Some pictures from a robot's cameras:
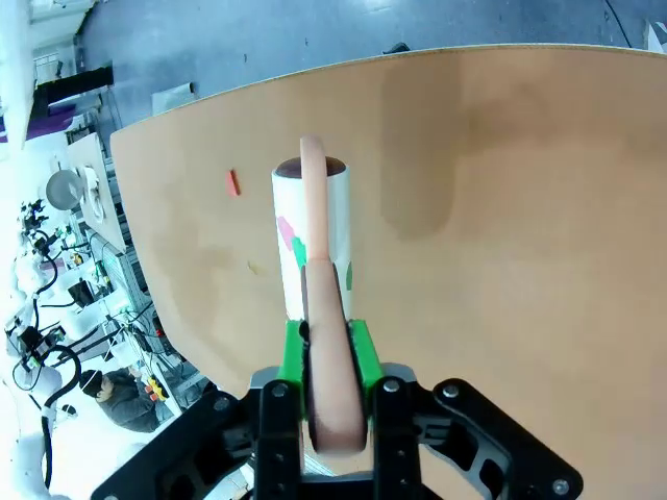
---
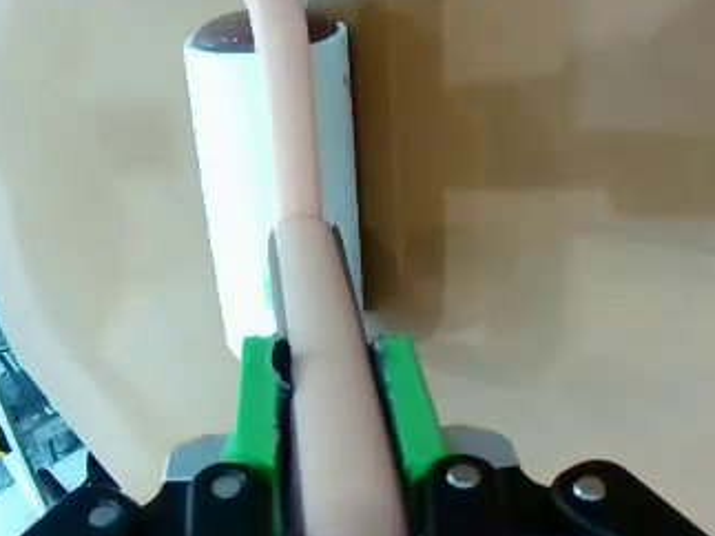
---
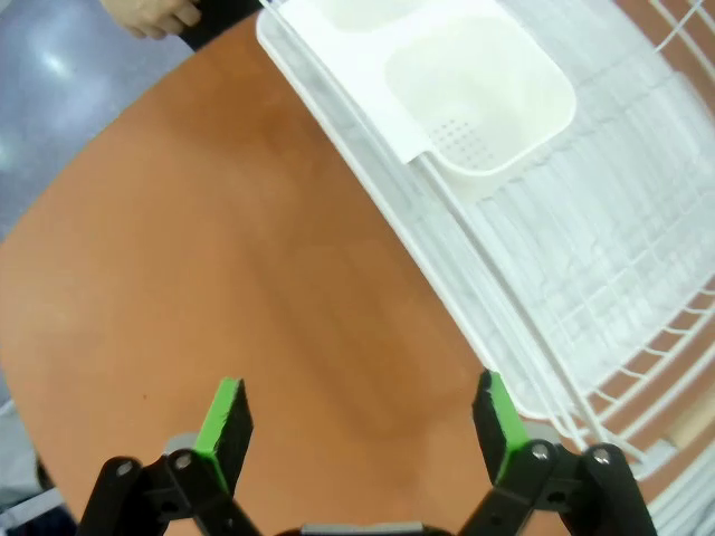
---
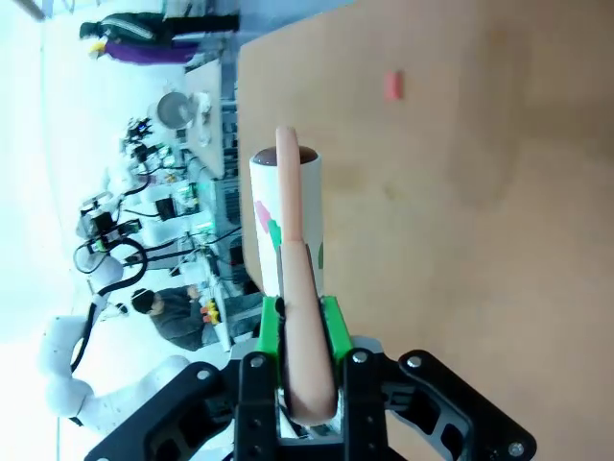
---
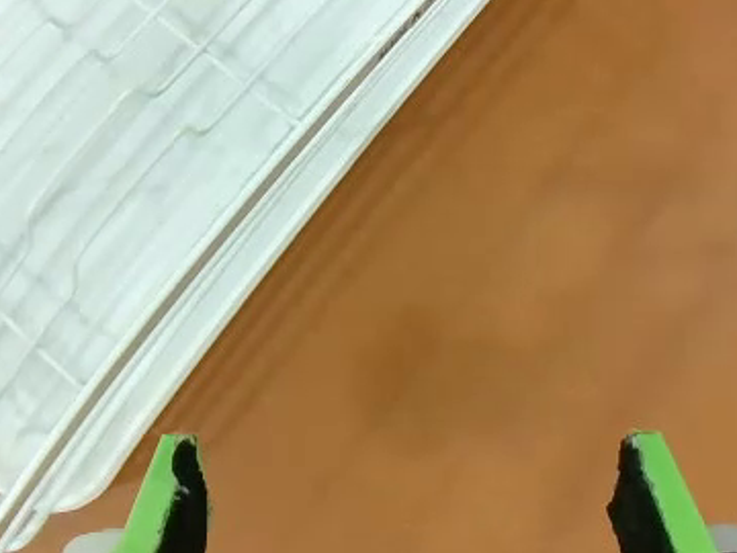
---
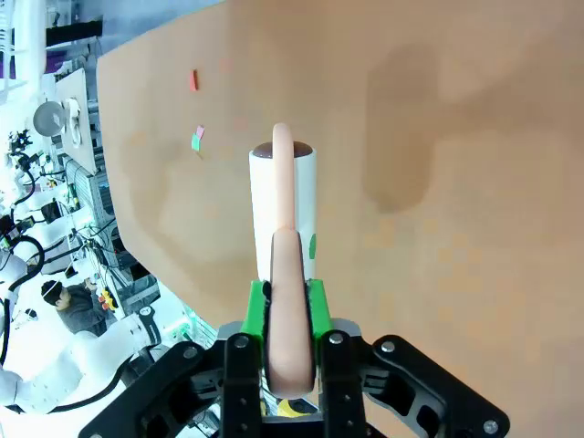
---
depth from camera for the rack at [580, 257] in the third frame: Roughly 27.5cm from the viewpoint.
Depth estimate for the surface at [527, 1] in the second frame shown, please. Maybe 17.5cm.
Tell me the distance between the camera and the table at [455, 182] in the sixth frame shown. Roughly 24.7cm from the viewpoint.
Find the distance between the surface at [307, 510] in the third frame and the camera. I'd say 27.4cm.
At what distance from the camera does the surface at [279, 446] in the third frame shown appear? Maybe 28.1cm.
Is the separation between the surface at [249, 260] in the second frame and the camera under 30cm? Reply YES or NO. YES
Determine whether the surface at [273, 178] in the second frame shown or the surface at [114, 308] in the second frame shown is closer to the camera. The surface at [273, 178] in the second frame shown is closer to the camera.
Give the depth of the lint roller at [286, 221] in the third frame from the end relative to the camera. Its depth is about 18.1cm.
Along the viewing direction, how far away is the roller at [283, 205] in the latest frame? Estimated at 18.3cm.
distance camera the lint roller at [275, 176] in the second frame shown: Somewhere near 18.3cm.
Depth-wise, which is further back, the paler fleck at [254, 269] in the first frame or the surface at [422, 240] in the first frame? It would be the paler fleck at [254, 269] in the first frame.
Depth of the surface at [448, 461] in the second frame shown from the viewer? Around 12.3cm.
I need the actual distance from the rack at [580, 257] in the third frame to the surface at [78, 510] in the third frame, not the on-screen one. Estimated: 51.5cm.
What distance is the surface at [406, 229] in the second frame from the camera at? 24.0cm or so.
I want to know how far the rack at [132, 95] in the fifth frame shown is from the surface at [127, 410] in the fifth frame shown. Best guess: 13.1cm.
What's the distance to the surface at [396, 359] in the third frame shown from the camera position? Maybe 28.2cm.
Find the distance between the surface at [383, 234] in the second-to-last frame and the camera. Around 30.7cm.
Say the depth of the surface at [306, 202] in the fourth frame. The depth is 19.3cm.
